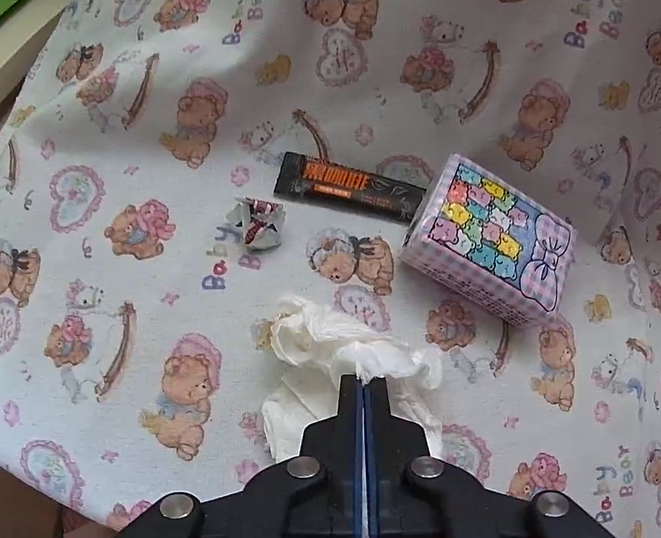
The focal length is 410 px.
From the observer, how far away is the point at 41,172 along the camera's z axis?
0.541 feet

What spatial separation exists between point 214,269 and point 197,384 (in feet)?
0.16

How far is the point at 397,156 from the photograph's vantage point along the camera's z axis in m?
0.19

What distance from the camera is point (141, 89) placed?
16.3cm

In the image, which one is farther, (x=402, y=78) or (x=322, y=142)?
(x=322, y=142)

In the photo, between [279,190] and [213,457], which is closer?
[213,457]

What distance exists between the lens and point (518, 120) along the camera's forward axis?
170 mm

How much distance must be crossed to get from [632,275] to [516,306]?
97 millimetres

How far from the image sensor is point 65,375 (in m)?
0.14

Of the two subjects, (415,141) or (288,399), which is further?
(415,141)

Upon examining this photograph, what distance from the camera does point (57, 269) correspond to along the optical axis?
0.16 metres

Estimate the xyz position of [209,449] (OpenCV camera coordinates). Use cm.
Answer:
(-4.7, 6.7, 13.7)

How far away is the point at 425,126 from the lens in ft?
0.60

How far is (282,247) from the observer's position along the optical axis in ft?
0.58

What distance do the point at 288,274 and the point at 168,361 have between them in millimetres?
62

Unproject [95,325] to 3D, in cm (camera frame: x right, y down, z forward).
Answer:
(-10.0, 2.3, 15.0)

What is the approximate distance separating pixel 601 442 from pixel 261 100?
0.777 ft

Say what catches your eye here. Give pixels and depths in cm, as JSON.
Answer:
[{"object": "teddy-print cloth", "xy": [293, 59], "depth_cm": 17.3}]
